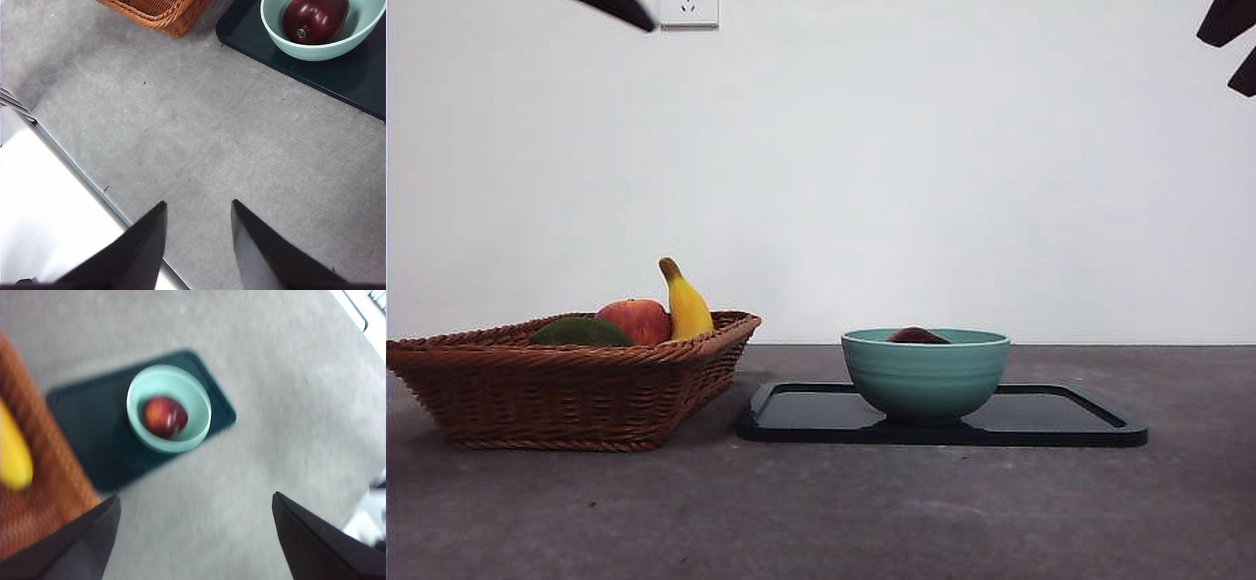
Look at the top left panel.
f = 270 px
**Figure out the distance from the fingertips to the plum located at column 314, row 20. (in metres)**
0.250

